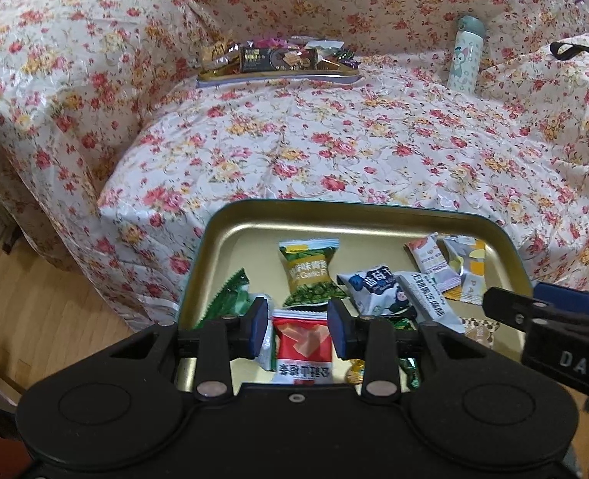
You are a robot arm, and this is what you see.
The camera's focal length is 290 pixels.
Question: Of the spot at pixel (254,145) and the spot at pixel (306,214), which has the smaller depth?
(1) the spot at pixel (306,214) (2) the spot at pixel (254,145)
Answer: (1)

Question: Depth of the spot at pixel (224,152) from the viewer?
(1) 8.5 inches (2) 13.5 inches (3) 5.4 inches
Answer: (2)

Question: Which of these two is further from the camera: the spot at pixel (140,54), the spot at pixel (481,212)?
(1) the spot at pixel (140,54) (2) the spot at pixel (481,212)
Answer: (1)

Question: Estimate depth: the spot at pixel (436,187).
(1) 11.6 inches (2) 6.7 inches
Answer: (1)

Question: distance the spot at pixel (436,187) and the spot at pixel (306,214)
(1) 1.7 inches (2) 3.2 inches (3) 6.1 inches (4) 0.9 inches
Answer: (3)

